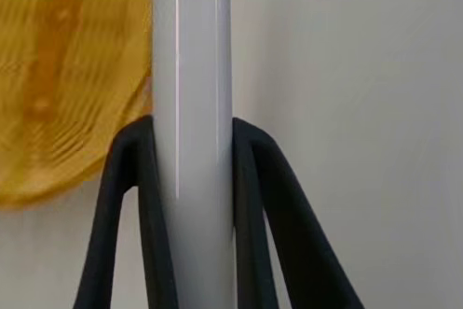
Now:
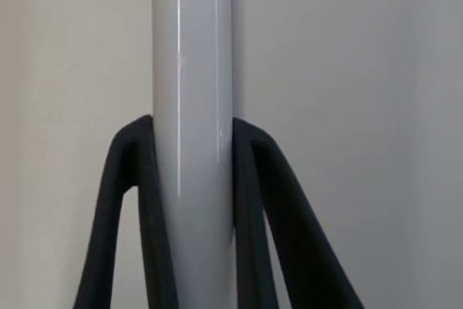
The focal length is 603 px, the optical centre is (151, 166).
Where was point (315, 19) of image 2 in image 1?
[404, 28]
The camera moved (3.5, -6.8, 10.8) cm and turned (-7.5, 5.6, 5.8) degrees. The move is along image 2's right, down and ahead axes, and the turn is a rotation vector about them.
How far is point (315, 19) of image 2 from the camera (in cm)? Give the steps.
Match in image 1: (404, 28)
Lens distortion: small
Without the rotation = (404, 28) rotated by (7.5, -5.6, -5.8) degrees = (327, -74)
Parallax in y = -74 − 19 = -93 px
Pixels from centre = -74 − 166 = -240 px
Depth = (focal length × move down − pixels from centre × move ahead) / parallax = (603 × (-6.8) − (-240) × 10.8) / (-93) = (-4100.4 − (-2592)) / (-93) = -1508.4 / (-93) = 16.2 cm
